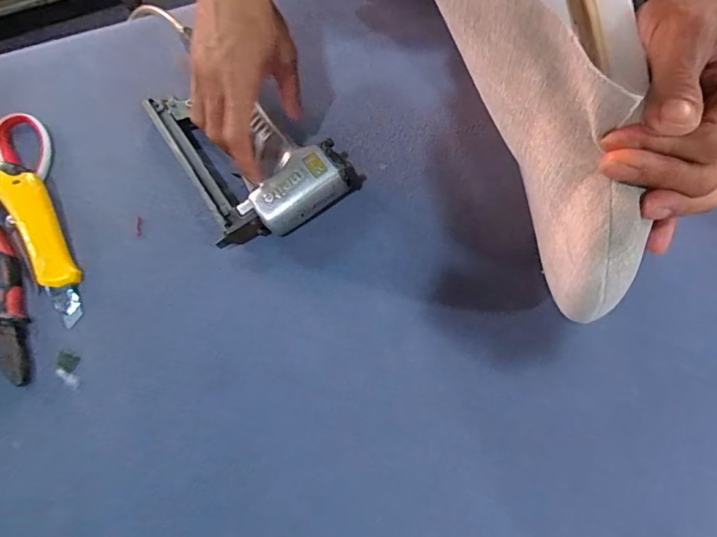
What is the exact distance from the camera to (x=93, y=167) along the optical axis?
1.529 ft

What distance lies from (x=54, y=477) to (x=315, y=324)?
24.8 centimetres

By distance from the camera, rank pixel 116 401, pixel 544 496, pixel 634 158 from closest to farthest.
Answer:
pixel 634 158, pixel 544 496, pixel 116 401

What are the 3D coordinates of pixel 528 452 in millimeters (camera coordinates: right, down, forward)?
(143, 154, 361)

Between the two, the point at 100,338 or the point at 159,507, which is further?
the point at 100,338

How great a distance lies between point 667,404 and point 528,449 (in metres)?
0.12

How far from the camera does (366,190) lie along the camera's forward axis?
43.3cm

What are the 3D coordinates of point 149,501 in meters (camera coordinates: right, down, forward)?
(-0.167, 0.189, 0.377)

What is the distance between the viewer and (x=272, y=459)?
37.6cm

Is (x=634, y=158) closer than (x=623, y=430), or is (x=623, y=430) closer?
(x=634, y=158)

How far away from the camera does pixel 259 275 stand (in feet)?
1.38

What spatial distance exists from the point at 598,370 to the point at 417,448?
16.8 cm

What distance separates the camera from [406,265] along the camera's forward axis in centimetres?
41.1

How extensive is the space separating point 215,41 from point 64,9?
4.622 feet

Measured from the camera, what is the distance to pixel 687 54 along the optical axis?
0.616 feet

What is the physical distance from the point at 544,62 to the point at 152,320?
15.08 inches

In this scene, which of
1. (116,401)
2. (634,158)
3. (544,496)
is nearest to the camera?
(634,158)

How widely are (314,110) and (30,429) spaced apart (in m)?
0.39

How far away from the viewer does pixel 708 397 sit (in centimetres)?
35.3

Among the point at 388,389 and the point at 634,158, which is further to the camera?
the point at 388,389

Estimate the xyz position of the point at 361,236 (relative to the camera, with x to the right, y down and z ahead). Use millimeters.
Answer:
(4, -31, 419)

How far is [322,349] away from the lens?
0.40 meters

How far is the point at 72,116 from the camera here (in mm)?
497
